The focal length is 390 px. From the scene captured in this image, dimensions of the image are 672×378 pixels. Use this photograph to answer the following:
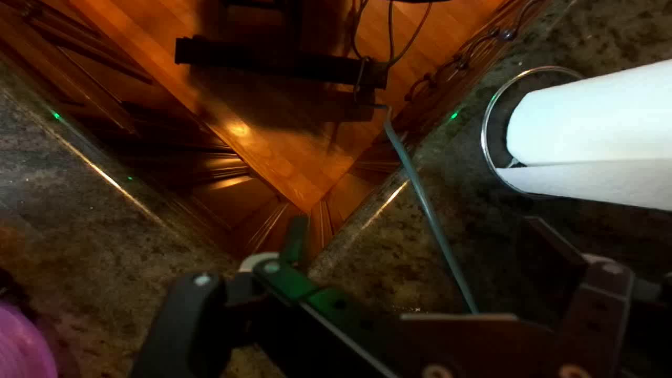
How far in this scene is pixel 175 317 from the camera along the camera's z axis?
0.305 ft

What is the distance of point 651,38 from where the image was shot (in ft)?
1.222

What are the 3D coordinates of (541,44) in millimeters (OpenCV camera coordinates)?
(194, -140, 371)

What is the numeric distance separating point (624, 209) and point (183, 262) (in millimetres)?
436

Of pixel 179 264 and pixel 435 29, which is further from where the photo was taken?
pixel 435 29

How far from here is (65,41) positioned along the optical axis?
0.675 meters

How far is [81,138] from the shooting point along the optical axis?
36.0 centimetres

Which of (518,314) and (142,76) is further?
(142,76)

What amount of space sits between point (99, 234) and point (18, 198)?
0.078 meters

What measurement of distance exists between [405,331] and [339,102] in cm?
121.4

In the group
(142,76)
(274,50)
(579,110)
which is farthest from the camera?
(274,50)

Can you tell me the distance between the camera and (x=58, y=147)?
0.352m

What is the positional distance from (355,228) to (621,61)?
30.5cm

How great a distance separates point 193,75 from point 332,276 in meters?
1.054

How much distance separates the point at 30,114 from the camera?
350 mm

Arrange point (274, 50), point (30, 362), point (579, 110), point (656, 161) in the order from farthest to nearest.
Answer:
point (274, 50), point (30, 362), point (579, 110), point (656, 161)

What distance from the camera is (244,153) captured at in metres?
1.251

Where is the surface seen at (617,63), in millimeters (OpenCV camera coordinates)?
(269, -123, 373)

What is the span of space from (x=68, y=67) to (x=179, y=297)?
2.047 ft

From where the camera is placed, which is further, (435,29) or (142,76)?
(435,29)

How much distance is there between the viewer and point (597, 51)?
1.221 ft

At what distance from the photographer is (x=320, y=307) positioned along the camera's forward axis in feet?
0.296

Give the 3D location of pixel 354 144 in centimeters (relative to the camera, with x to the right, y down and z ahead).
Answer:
(5.2, -15.2, 126.8)
